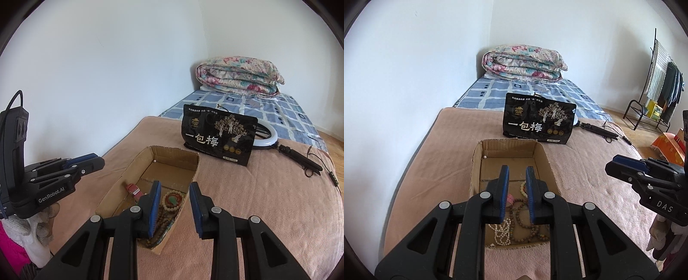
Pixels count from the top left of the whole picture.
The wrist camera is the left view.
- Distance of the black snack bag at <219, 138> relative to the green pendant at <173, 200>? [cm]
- ~22.0 cm.
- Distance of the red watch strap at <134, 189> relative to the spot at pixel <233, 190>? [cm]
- ~24.6 cm.
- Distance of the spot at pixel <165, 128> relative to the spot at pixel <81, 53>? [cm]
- ~49.2 cm.
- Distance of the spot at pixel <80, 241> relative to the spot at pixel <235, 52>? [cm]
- ~163.6 cm.
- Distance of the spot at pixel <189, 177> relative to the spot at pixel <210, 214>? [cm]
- ~28.9 cm.
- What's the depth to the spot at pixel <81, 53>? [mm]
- ~296 mm.
